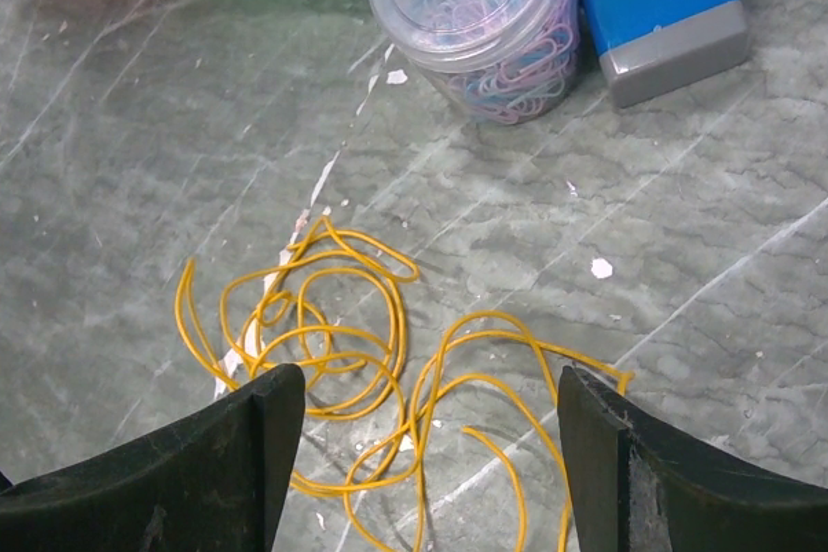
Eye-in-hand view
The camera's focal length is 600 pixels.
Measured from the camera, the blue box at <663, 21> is 18.1 cm away.
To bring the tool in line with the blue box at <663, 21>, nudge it right.
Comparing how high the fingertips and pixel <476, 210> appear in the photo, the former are lower.
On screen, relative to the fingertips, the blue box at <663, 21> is higher.
